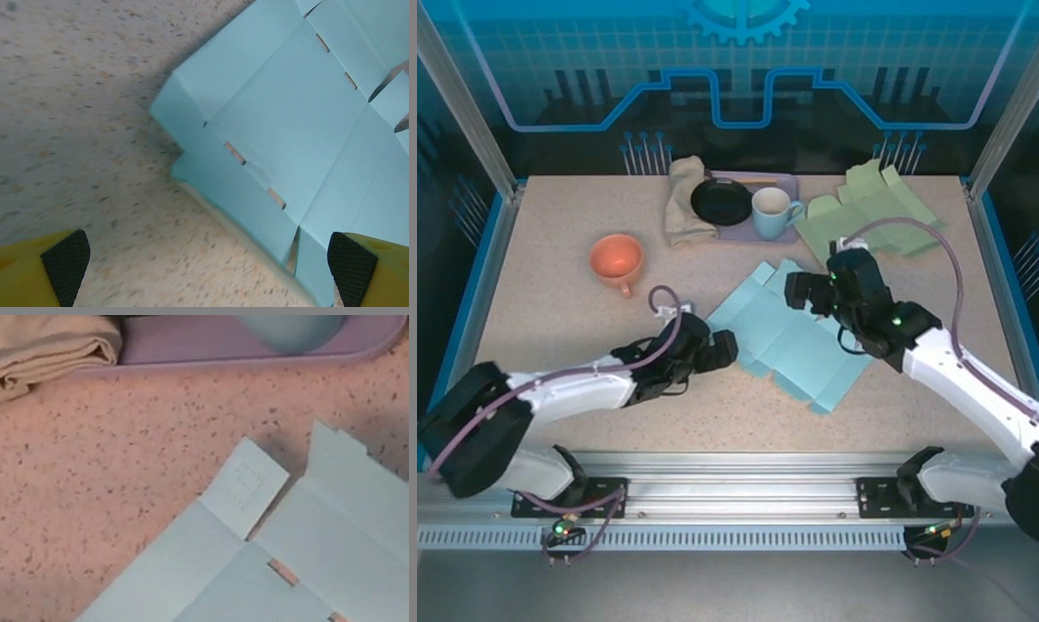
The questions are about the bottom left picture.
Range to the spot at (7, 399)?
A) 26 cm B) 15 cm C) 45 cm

C

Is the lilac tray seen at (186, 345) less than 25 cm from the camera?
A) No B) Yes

A

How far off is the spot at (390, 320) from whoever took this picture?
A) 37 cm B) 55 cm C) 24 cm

A

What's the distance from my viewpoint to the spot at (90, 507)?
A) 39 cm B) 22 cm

A

